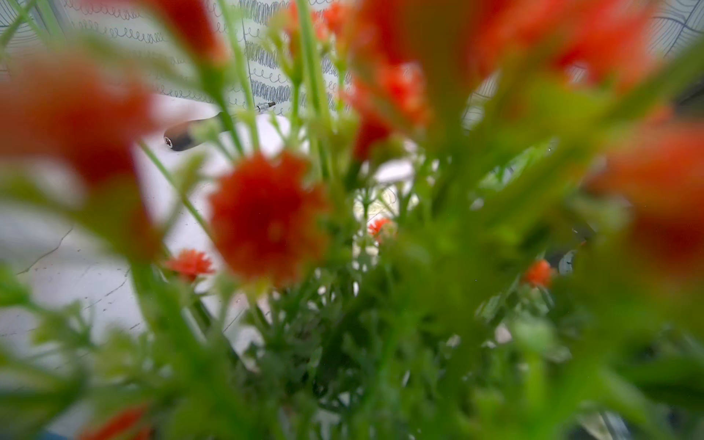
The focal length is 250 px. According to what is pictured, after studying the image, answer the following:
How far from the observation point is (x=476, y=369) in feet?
0.284

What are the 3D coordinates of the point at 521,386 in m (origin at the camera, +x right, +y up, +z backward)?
(0.058, -0.053, -0.081)

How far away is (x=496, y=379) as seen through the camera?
7.6 cm

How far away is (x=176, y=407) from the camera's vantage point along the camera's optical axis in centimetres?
6.6

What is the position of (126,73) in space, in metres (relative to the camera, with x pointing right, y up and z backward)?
(-0.080, 0.048, -0.089)

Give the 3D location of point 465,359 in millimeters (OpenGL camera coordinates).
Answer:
(47, -54, -97)

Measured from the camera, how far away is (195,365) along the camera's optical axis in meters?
0.085

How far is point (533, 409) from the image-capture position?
6.2cm

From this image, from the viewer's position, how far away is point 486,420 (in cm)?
8.2

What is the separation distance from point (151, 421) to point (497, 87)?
0.127 metres

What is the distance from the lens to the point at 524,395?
2.63 inches

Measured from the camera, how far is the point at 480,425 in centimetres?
8.1

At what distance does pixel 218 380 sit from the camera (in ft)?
0.298
